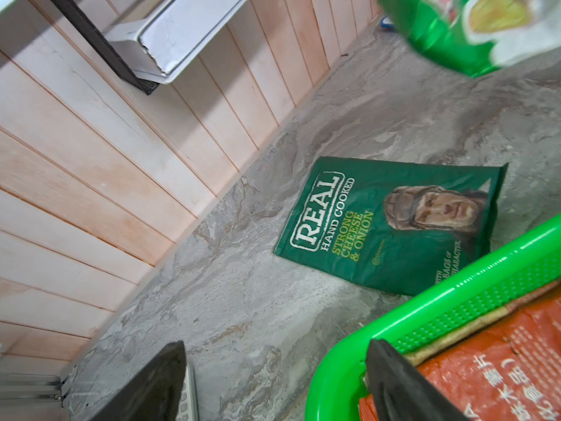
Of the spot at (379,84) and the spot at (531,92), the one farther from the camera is the spot at (379,84).
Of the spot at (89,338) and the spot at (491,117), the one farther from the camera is the spot at (89,338).
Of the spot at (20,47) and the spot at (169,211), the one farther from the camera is the spot at (169,211).
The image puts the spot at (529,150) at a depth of 30.7 centimeters.
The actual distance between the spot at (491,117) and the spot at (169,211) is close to 56.0 centimeters.
